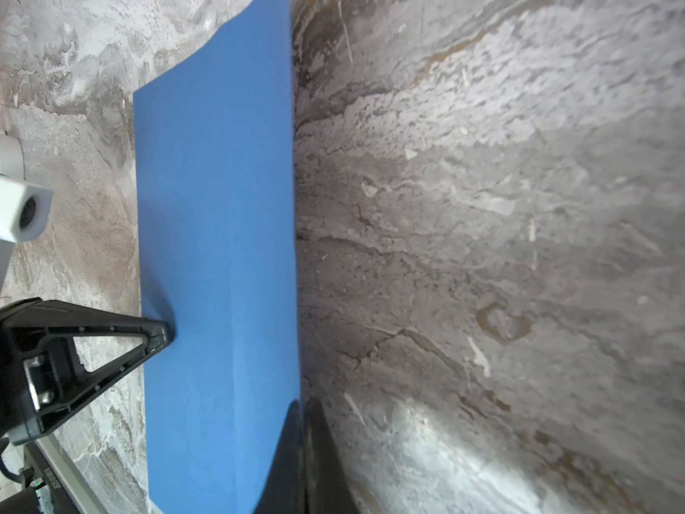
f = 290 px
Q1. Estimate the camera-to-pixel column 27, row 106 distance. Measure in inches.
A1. 12.5

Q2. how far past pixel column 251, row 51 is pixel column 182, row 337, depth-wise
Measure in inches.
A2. 1.5

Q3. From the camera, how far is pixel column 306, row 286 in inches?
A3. 5.4

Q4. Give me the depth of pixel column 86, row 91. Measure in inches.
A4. 9.4

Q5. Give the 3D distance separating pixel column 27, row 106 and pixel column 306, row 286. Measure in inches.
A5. 18.4

